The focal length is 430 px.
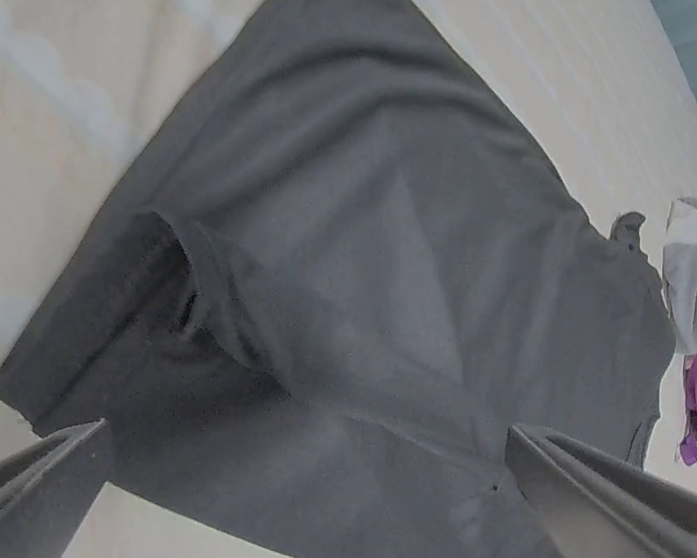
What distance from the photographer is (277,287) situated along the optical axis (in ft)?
0.576

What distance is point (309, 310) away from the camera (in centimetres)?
18.4

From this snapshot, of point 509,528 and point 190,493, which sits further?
point 509,528

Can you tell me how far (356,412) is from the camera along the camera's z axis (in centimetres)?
19.6

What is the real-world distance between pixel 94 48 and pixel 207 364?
13.2cm

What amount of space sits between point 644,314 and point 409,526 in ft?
1.186

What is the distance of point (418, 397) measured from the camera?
21.7 centimetres

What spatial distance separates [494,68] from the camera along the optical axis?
1.003 feet

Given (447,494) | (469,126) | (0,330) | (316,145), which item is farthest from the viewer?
(469,126)

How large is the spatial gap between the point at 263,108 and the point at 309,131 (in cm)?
2.5

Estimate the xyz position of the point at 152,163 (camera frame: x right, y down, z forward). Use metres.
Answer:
(-0.075, -0.043, 0.150)

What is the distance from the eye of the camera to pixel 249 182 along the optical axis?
0.173 metres

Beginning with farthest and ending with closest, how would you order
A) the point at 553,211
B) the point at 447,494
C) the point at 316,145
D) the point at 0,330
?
the point at 553,211 > the point at 447,494 > the point at 316,145 > the point at 0,330

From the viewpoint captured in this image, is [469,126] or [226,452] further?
[469,126]

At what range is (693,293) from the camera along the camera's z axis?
0.539m

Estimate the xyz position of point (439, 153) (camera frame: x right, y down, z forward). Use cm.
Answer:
(5.6, -7.4, 24.9)

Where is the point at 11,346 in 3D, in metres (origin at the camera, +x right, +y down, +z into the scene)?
(-0.113, 0.026, 0.120)

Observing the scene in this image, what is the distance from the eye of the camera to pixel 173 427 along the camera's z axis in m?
0.148

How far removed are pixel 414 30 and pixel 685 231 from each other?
1.897 ft

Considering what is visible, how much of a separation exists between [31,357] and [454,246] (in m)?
0.216

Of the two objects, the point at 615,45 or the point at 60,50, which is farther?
the point at 615,45

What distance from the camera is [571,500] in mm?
73

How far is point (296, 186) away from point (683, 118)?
3.671ft
